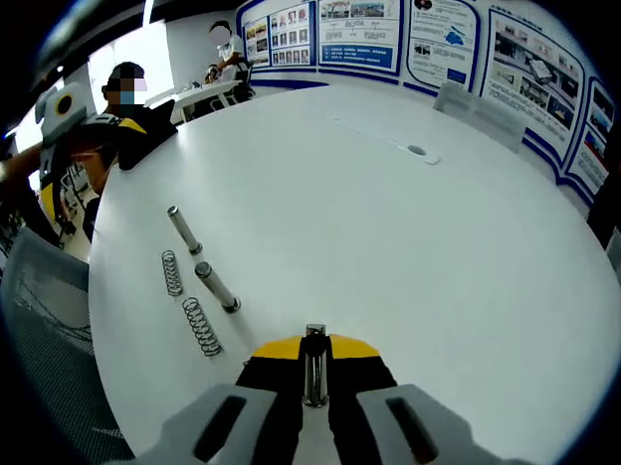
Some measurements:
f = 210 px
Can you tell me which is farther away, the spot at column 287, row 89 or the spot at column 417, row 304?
The spot at column 287, row 89

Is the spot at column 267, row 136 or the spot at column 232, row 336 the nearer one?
The spot at column 232, row 336

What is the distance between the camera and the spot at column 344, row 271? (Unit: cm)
18.1 centimeters

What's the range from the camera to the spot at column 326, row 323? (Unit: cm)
15.0 centimeters

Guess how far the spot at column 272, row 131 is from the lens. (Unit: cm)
41.5 centimeters

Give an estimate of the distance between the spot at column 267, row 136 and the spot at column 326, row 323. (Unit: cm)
37.7 centimeters

